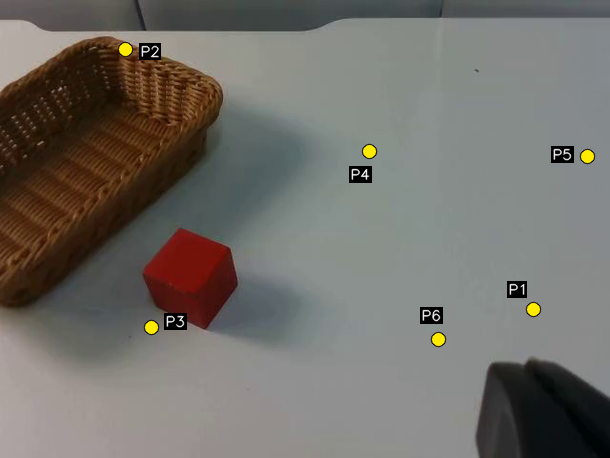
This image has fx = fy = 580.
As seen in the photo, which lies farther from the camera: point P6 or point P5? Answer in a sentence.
As for point P6 and point P5, the farther away is point P5.
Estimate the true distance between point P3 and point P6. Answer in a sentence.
The actual distance between point P3 and point P6 is close to 23.0cm.
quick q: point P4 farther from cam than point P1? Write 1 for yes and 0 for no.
1
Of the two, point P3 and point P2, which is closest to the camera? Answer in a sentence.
In the depth comparison of point P3 and point P2, the closer one is point P3.
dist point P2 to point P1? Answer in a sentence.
A string stretched from point P2 to point P1 would measure 47.0cm.
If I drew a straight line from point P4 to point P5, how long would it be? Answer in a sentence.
The estimated distance from point P5 to point P4 is 21.5cm.
